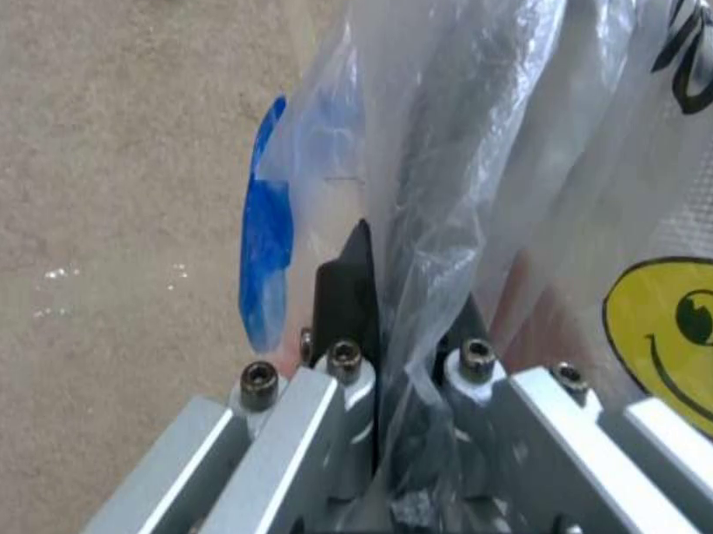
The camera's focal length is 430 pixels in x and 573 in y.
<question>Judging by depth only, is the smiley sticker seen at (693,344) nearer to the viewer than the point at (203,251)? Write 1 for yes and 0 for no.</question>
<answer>1</answer>
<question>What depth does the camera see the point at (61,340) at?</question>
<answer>About 16.2 in</answer>
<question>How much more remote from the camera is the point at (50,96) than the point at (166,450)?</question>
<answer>About 16.1 in</answer>
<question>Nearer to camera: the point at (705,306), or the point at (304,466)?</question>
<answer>The point at (304,466)</answer>
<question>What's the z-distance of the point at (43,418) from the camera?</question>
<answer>About 15.2 in</answer>
